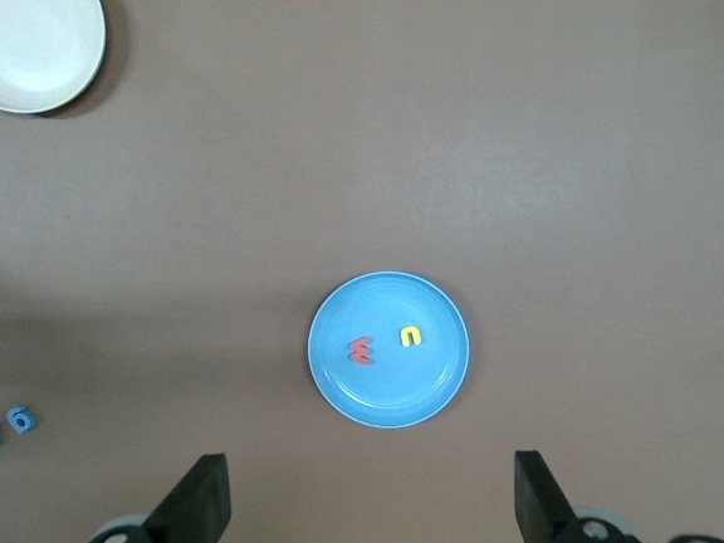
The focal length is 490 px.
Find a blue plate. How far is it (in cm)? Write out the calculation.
Pixel: (390, 340)
Edges: (308, 350), (468, 350)
Size in the image = 468 - 308 = 160 px
Actual size ≈ 19.7 cm
Depth = focal length * actual size / size in the image = 490 * 19.7 / 160 = 60.3 cm
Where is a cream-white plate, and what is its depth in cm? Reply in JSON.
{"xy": [52, 16], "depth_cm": 57.3}
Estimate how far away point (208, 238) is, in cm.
60.7
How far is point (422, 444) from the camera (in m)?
0.635
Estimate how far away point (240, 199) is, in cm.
60.1
